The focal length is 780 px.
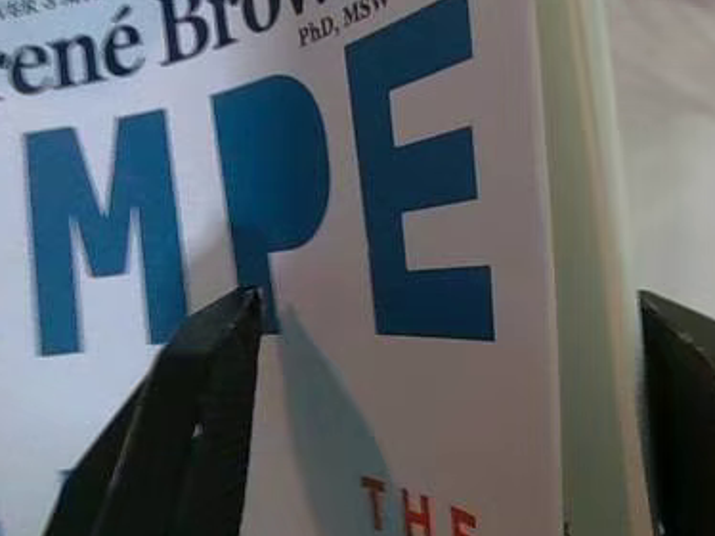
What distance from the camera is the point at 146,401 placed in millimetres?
84

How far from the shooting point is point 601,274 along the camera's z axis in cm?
9.2

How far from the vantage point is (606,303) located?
3.60 inches

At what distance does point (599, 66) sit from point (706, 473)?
0.153ft

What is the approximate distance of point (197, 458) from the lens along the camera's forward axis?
0.254ft

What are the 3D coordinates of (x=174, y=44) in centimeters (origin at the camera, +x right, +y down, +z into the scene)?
(-3.2, -3.9, 13.5)

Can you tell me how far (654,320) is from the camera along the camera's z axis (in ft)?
0.298

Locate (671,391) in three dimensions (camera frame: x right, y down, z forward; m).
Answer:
(0.035, 0.014, 0.088)

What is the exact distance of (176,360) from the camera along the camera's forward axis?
3.47 inches

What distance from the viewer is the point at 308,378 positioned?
120 mm

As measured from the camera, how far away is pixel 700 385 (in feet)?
0.268

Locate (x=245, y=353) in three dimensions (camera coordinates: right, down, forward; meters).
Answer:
(-0.014, 0.011, 0.100)

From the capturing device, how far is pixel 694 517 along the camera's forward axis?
0.083 metres
